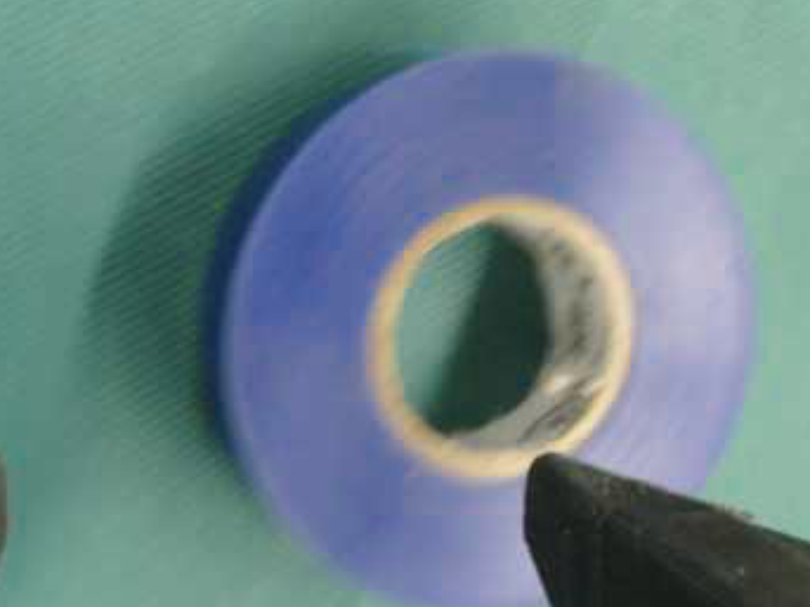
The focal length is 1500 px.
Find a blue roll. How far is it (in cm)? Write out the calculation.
Location: (532, 145)
Opposite edges: (258, 485), (705, 161)
Apparent size = √((705 - 258)² + (485 - 161)²) = 552 px
Physical size ≈ 7.5 cm
Depth = focal length × physical size / apparent size = 1500 × 7.5 / 552 = 20.4 cm
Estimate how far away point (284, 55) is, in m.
0.204
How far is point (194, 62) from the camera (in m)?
0.201
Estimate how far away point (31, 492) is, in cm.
20.4
